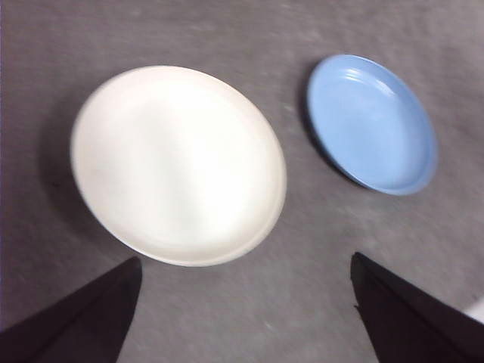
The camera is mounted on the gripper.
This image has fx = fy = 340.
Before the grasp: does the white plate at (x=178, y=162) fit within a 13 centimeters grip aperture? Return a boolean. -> false
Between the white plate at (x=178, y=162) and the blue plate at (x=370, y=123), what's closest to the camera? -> the white plate
